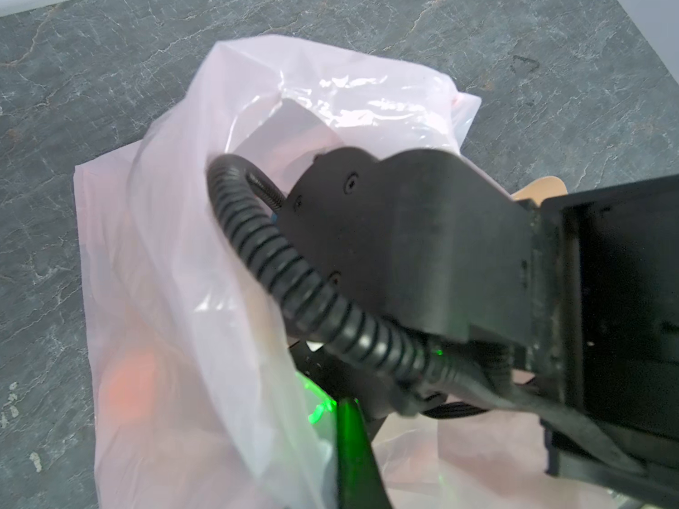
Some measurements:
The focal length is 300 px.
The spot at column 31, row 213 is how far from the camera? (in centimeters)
around 31.5 cm
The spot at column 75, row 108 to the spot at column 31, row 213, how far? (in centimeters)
around 12.4 cm
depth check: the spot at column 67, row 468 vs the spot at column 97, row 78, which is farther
the spot at column 97, row 78
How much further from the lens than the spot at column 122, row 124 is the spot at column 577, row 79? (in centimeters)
around 11.3 cm
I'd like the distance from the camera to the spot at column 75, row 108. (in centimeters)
around 34.4 cm
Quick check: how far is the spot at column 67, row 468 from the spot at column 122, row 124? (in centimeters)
around 33.4 cm
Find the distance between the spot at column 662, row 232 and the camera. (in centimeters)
around 7.8 cm
